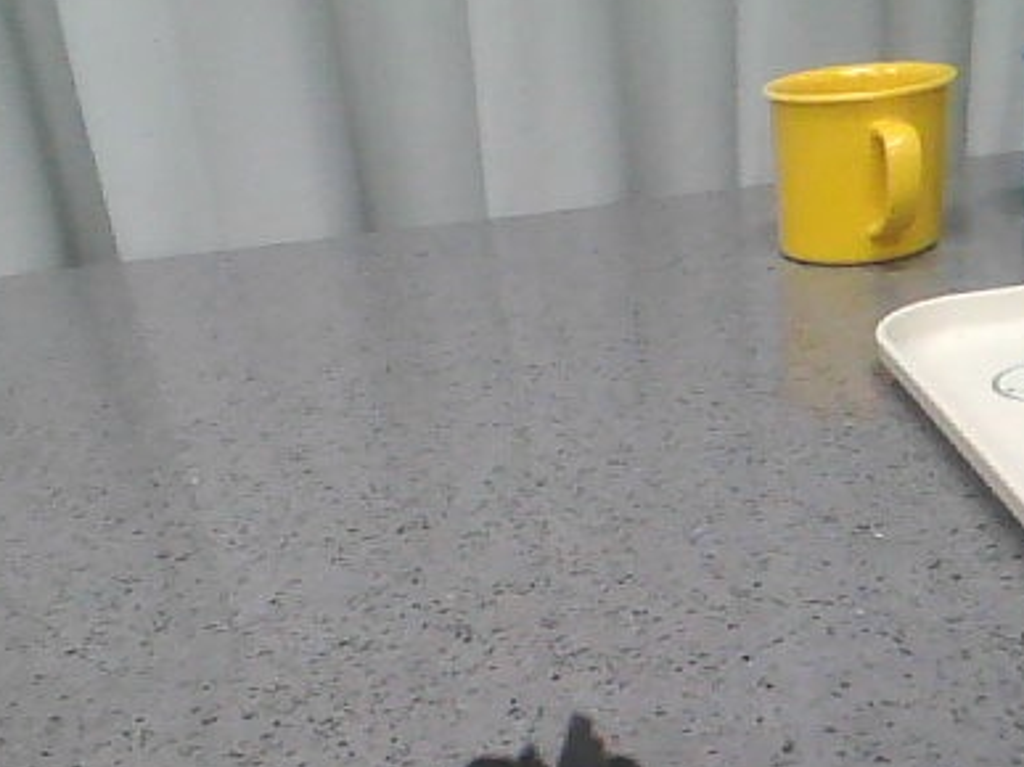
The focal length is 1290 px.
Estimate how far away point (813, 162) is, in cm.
53.3
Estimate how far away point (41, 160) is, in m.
0.699
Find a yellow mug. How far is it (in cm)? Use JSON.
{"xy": [858, 130], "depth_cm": 51.5}
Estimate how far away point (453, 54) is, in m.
0.679
